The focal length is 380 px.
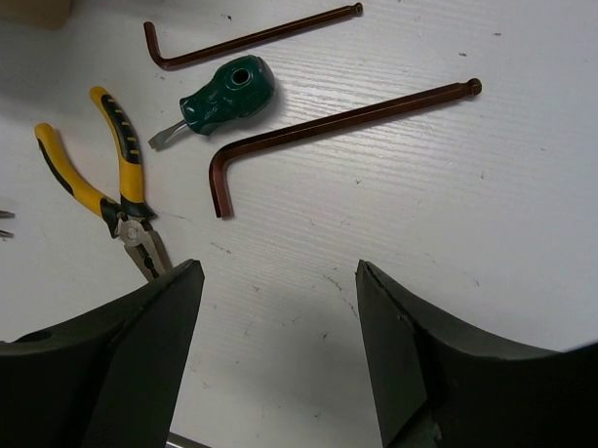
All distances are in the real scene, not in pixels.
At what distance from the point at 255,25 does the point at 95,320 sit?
22.5 cm

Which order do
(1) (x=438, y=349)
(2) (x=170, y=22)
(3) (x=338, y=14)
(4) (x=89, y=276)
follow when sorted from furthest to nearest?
1. (4) (x=89, y=276)
2. (2) (x=170, y=22)
3. (3) (x=338, y=14)
4. (1) (x=438, y=349)

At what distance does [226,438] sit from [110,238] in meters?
0.168

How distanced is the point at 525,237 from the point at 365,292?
0.487ft

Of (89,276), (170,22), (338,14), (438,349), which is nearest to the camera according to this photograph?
(438,349)

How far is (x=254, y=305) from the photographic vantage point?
0.262 m

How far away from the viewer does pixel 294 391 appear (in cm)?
26.1

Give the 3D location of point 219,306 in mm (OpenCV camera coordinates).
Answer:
(-56, 58, 266)

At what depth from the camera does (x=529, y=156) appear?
227mm

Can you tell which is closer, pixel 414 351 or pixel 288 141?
pixel 414 351

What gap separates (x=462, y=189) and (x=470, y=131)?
36mm

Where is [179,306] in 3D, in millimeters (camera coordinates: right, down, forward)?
(-38, 26, 120)

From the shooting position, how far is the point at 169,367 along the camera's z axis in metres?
0.111

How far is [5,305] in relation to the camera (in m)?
0.296

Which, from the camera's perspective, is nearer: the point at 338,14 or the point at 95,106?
the point at 338,14

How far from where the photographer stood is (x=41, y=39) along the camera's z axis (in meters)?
0.277

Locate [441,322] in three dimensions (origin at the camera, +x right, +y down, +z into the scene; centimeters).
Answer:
(3.3, 2.3, 8.7)

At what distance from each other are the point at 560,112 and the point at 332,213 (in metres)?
0.146

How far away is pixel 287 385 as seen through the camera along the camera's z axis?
0.857 ft

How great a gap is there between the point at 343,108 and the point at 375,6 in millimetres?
65

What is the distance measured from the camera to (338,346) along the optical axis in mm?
253

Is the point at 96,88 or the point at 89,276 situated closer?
the point at 96,88

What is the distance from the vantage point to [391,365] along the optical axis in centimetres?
9.9
